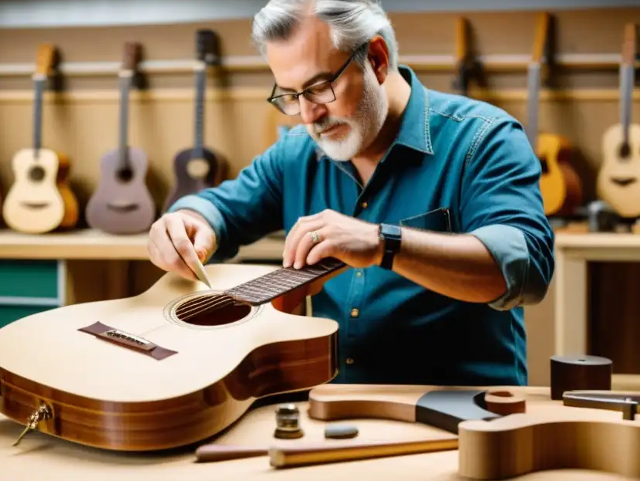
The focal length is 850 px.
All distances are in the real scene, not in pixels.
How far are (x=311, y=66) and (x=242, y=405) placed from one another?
0.65m

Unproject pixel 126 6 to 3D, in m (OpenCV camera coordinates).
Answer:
(-0.86, -1.04, 3.74)

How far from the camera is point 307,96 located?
60.6 inches

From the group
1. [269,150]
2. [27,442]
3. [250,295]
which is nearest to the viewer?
[27,442]

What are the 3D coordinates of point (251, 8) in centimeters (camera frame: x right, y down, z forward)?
(-30, -101, 366)

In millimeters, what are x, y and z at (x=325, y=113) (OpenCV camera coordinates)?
(11, -234, 1556)

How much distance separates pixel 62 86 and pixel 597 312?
252 centimetres

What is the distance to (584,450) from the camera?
99 cm

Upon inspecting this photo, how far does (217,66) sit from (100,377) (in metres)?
2.73

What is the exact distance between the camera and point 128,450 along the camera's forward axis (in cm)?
101

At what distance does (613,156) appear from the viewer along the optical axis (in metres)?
3.31

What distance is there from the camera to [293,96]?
60.7 inches

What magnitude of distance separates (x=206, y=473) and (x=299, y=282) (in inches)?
15.2

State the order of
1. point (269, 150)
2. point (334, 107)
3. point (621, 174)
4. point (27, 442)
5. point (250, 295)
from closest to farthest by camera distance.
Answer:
point (27, 442), point (250, 295), point (334, 107), point (269, 150), point (621, 174)

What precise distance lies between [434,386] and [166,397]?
1.47 feet

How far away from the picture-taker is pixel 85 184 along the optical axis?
3.76m

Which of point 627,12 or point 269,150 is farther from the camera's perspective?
point 627,12

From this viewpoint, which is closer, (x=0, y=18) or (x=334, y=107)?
(x=334, y=107)

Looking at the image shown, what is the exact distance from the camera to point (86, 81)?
3774mm

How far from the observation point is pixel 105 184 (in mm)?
3508

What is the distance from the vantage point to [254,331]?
1.23 metres

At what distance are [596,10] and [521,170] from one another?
225cm

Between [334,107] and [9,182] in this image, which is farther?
[9,182]
